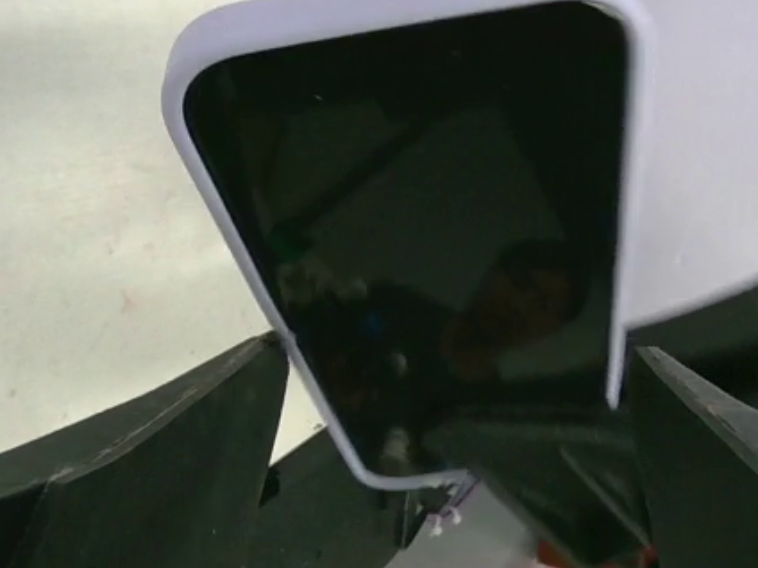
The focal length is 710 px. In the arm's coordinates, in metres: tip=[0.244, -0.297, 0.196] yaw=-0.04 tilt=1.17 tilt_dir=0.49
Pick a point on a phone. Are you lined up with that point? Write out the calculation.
Phone: pixel (428, 217)
Where the gripper would land if lowered straight down: (394, 343)
Offset right in the picture ≈ -0.008 m, after correcting for the viewing angle (in raw pixels, the point is right of the landing spot)
Offset up in the picture ≈ 0.034 m
Picture right, in the arm's axes = (cos(yaw), sin(yaw)) = (cos(-0.04), sin(-0.04)) = (0.999, -0.040)
Picture up, in the arm's axes = (-sin(yaw), cos(yaw)) = (0.040, 0.999)
Move = offset right · picture right + offset up · picture up = -0.008 · (0.999, -0.040) + 0.034 · (0.040, 0.999) = (-0.007, 0.034) m
Target = tip + move = (0.244, -0.297) + (-0.007, 0.034) = (0.237, -0.263) m
Length of the move = √((-0.007)² + 0.034²) = 0.035 m
Lined up (within 0.02 m)? 0.035 ≥ 0.02, so no
